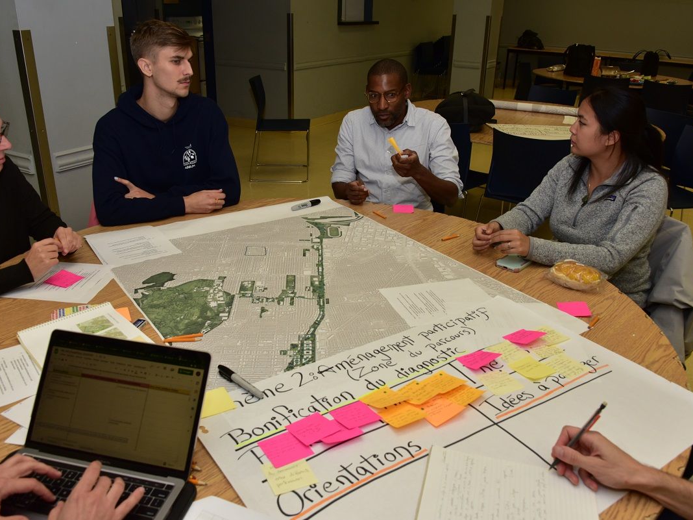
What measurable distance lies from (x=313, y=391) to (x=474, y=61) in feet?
20.4

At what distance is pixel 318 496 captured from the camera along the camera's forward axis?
3.12 ft

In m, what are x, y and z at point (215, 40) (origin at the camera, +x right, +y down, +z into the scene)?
(-1.64, -2.75, 7.06)

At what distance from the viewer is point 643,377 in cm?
128

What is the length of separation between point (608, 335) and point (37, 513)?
1.32 metres

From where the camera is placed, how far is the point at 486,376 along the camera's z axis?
4.17 feet

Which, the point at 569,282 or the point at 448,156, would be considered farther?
the point at 448,156

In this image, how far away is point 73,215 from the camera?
129 inches

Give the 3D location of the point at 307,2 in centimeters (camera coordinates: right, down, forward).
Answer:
(-47, -307, 671)

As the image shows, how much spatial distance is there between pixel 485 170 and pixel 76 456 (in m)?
5.21

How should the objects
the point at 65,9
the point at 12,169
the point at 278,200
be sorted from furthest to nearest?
the point at 65,9
the point at 278,200
the point at 12,169

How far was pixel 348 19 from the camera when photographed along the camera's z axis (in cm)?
743

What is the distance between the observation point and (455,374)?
128 cm

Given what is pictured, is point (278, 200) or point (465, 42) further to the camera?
point (465, 42)

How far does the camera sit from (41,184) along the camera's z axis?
307 cm

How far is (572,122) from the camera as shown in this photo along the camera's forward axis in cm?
416

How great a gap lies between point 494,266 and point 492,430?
0.82 metres

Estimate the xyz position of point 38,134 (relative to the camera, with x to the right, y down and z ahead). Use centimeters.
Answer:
(-162, -66, 296)

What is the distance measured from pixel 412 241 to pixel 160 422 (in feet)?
3.99

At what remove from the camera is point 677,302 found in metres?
1.83

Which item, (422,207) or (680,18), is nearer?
(422,207)

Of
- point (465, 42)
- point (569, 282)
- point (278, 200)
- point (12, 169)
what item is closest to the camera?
point (569, 282)

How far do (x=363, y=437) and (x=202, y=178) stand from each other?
69.3 inches
